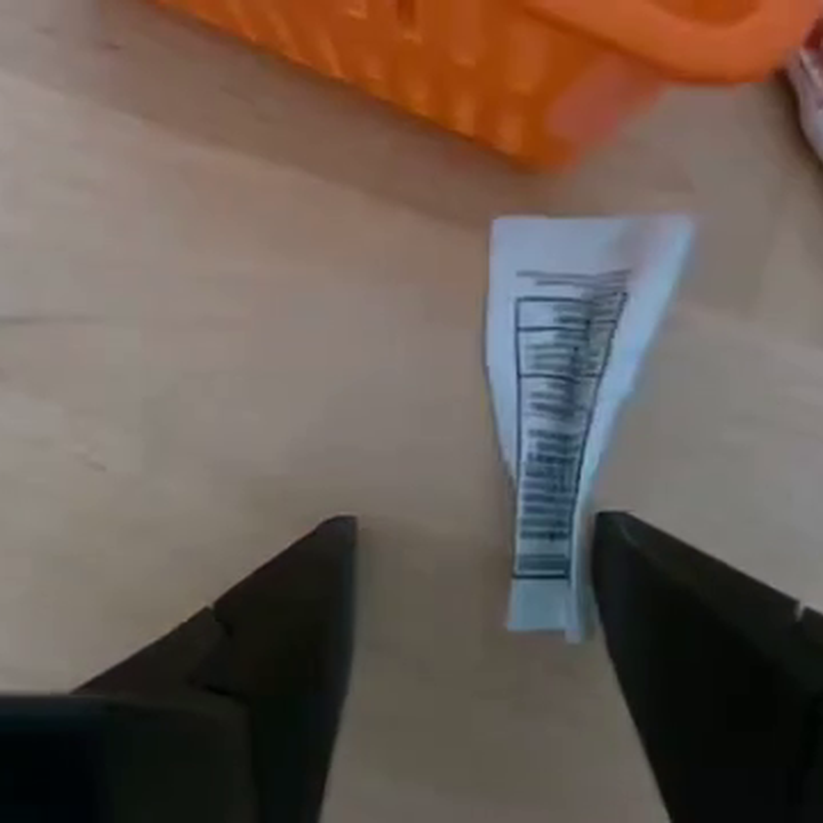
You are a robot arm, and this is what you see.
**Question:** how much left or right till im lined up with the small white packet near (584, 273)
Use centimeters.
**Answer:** About 1.8 centimeters right, I think.

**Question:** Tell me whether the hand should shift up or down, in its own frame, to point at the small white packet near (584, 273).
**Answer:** In gripper coordinates, pointing straight at the small white packet near (584, 273) requires the gripper to move up.

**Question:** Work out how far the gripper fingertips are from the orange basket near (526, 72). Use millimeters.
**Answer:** The fingertips are 63 millimeters from the orange basket near (526, 72).

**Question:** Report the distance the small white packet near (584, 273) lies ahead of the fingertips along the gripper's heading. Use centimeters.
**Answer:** Still 1.8 centimeters.

